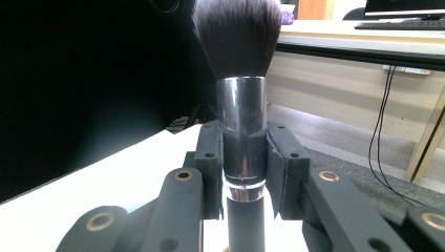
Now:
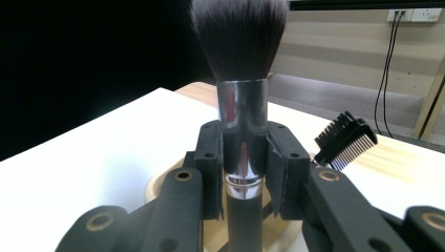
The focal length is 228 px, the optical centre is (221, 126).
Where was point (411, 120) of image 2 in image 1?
[404, 161]
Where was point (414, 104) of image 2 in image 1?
[406, 145]
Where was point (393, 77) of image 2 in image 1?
[387, 120]
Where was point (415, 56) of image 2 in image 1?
[408, 103]
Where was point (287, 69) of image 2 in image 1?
[285, 102]
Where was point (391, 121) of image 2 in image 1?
[385, 160]
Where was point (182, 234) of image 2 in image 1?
on the gripper
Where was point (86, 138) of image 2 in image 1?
[90, 182]
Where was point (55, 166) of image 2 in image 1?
[57, 214]
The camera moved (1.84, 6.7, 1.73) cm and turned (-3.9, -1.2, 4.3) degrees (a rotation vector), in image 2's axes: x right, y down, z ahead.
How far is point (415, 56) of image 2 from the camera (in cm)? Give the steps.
Match in image 1: (408, 103)
Lens distortion: small
Without the rotation = (408, 103) rotated by (3.9, 1.2, -4.3) degrees = (415, 72)
Parallax in y = 72 - 56 = 16 px
Pixels from centre = 72 - 126 = -54 px
Depth = (focal length × move down - pixels from centre × move ahead) / parallax = (228 × 6.7 - (-54) × 1.73) / 16 = (1527.6 - (-93.42)) / 16 = 1621.02 / 16 = 101.3 cm
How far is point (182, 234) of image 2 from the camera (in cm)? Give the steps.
Match in image 1: it moves with the camera, so can't triangulate
Estimated depth ≈ 4.9 cm
